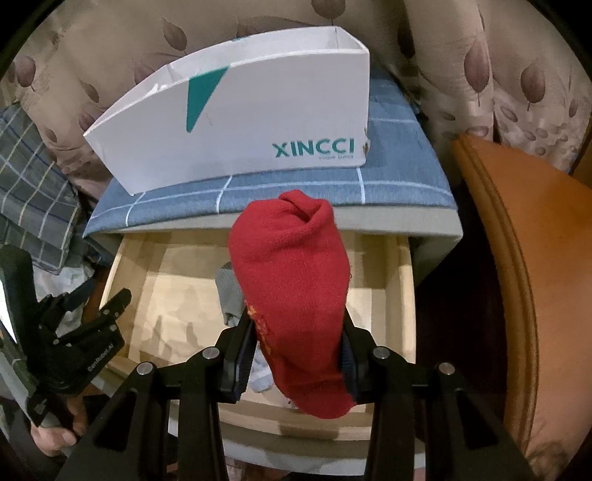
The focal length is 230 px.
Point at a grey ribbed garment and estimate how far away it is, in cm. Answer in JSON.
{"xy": [231, 296], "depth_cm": 26.8}
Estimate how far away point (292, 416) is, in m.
0.189
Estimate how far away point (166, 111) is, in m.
0.143
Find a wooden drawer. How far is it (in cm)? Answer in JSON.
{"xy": [173, 314], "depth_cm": 30.4}
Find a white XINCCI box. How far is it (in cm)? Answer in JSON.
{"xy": [274, 101], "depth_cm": 14.2}
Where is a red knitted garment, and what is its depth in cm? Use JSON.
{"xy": [288, 256], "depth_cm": 8.3}
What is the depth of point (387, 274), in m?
0.275
